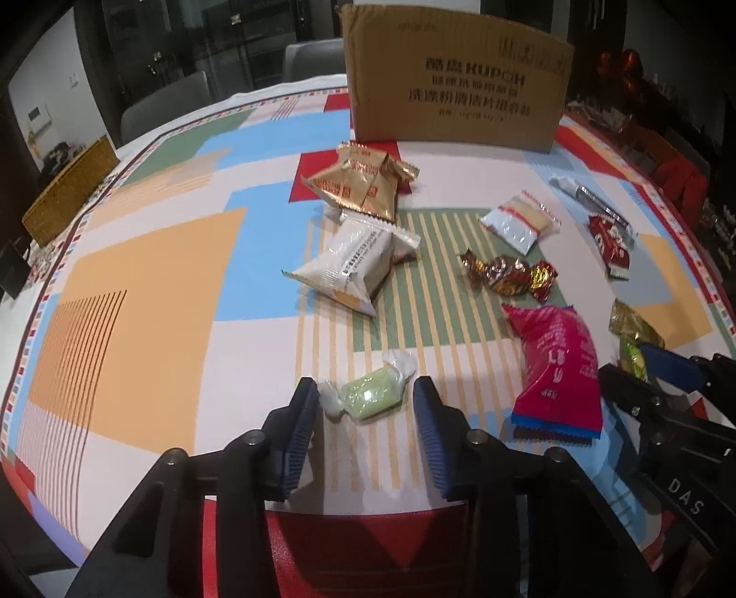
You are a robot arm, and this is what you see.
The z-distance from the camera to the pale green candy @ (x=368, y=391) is 118 millimetres.
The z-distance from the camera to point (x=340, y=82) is 461 millimetres.
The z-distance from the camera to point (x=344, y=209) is 165 millimetres.
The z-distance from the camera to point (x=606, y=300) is 144 millimetres.
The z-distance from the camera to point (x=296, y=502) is 98 millimetres.
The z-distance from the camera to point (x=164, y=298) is 163 millimetres.
